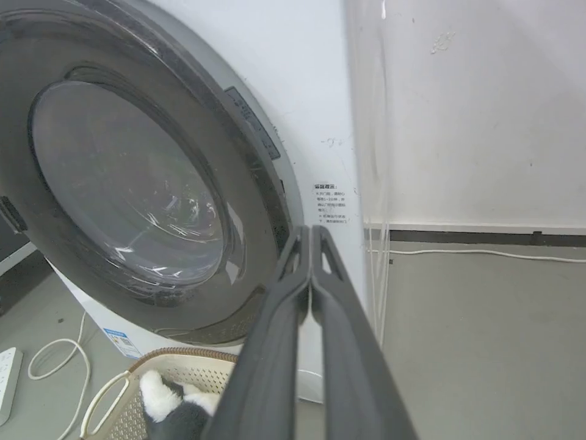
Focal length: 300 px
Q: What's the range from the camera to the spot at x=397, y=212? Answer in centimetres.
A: 87.8
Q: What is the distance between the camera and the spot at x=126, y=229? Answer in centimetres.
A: 48.6
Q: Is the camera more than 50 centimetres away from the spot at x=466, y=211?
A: yes
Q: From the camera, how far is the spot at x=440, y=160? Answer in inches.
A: 29.7
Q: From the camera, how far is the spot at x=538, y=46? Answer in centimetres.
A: 56.7
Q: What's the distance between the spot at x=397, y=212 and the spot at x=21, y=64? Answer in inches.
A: 32.9
